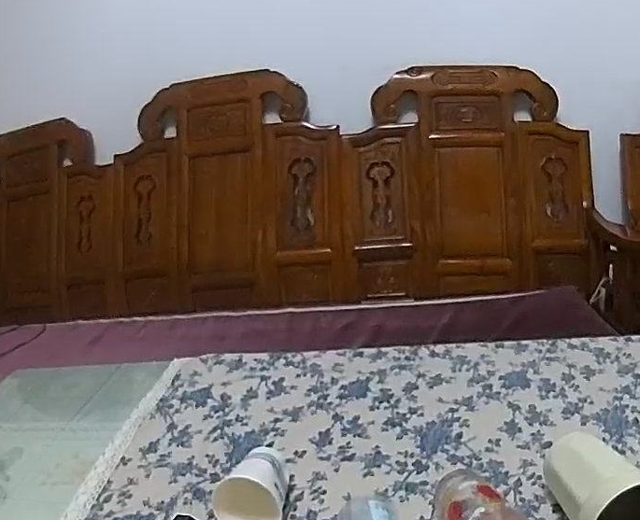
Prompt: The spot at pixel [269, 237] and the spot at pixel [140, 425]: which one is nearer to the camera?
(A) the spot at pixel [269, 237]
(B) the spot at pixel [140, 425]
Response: B

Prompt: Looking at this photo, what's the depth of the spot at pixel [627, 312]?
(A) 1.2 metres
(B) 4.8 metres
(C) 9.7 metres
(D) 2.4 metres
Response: A

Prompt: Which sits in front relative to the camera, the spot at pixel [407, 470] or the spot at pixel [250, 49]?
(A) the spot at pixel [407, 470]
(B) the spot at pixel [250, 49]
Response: A

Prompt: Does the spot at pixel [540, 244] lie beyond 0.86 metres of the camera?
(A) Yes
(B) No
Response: A

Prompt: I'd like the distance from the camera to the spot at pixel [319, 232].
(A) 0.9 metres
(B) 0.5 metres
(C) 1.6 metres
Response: C

